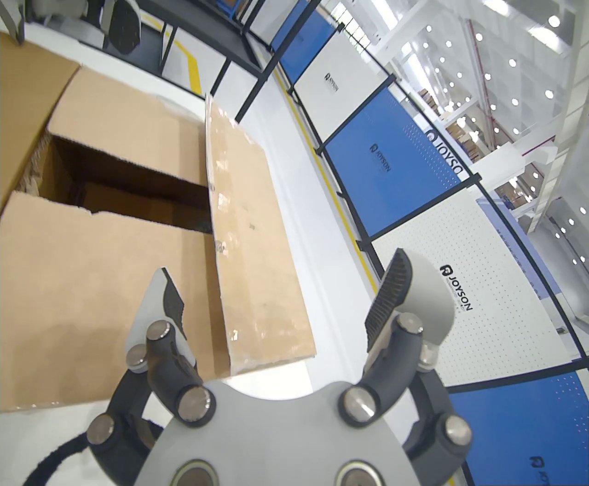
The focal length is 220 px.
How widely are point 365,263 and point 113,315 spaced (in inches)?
90.27

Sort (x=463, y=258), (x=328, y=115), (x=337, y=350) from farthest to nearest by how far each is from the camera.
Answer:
1. (x=328, y=115)
2. (x=463, y=258)
3. (x=337, y=350)

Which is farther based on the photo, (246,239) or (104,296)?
(246,239)

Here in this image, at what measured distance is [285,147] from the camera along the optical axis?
2.23 m

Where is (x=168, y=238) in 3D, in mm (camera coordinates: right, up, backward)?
(-90, 7, -178)

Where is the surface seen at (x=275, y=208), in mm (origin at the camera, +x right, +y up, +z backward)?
(-9, 48, -285)

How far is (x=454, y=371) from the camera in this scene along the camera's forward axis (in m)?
1.75

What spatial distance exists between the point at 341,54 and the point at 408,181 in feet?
6.49

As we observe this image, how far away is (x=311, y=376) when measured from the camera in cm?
117.9

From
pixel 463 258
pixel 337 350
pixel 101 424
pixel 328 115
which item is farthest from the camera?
pixel 328 115

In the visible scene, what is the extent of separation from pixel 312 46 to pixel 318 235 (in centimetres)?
298.7

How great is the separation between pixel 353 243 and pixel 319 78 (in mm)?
2430

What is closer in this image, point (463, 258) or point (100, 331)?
point (100, 331)

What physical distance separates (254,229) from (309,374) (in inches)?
46.52

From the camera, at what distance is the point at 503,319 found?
1.55 m

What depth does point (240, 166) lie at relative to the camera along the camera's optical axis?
269mm

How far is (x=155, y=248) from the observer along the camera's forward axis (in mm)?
169

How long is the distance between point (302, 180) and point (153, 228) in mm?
2096

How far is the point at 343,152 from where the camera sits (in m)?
2.70

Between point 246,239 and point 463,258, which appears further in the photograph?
point 463,258

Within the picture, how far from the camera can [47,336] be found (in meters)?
0.11

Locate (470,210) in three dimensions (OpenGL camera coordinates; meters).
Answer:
(1.608, 0.318, -1.767)

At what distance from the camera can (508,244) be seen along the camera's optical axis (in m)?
1.58
